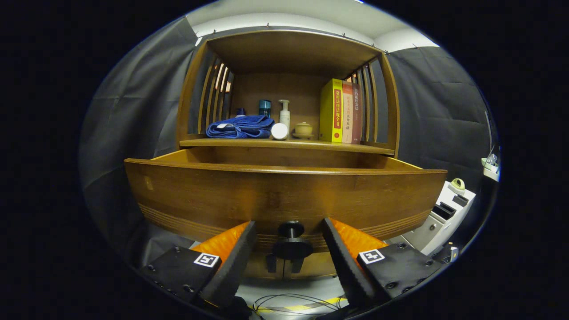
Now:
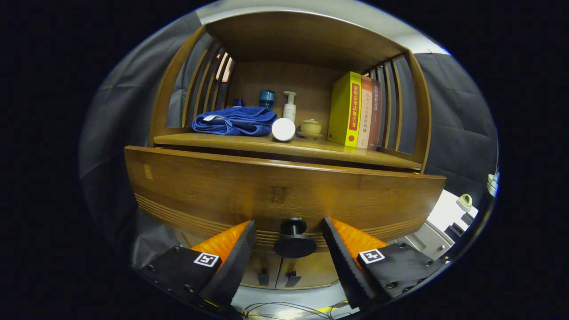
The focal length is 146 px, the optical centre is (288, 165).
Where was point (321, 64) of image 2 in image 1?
[308, 71]
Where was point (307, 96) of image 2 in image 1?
[299, 102]
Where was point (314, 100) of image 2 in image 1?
[305, 105]
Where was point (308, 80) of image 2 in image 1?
[298, 87]
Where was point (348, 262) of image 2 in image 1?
on the gripper
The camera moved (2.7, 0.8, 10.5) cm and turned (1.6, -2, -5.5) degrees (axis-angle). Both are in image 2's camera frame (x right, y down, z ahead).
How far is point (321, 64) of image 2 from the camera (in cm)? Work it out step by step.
Match in image 1: (308, 71)
Lens distortion: too large to triangulate
Estimated depth ≈ 49.0 cm
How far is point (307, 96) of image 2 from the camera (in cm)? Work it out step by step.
Match in image 1: (299, 102)
Lens distortion: too large to triangulate
Estimated depth ≈ 54.5 cm
